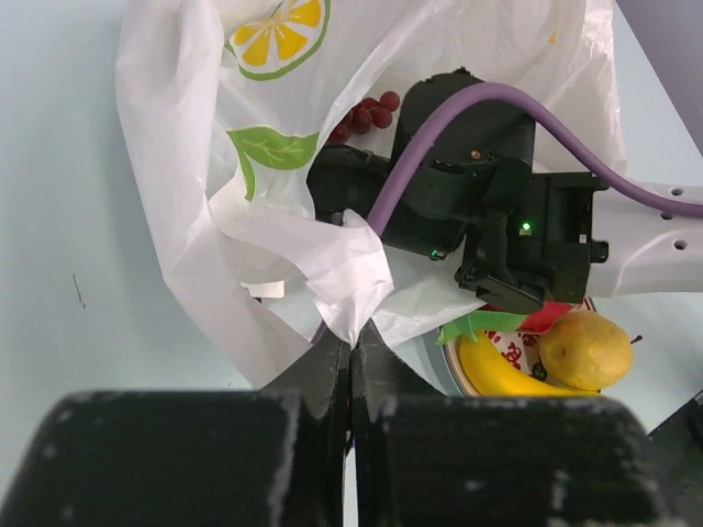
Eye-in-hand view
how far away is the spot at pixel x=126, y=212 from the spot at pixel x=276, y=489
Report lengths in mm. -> About 336 mm.
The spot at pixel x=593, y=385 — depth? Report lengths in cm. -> About 37.8 cm.
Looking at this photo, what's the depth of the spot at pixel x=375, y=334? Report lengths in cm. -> About 11.9 cm.
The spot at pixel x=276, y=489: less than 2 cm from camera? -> No.
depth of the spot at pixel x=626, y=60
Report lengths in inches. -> About 26.5 in.
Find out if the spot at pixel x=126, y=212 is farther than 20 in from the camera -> No.
